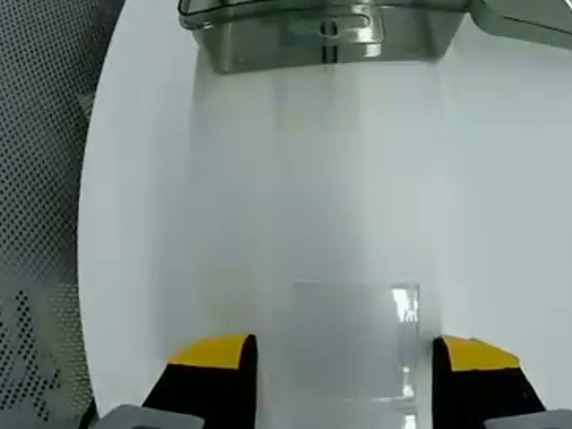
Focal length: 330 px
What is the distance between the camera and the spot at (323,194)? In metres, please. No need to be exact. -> Roughly 0.13 metres.
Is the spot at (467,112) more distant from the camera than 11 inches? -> No.
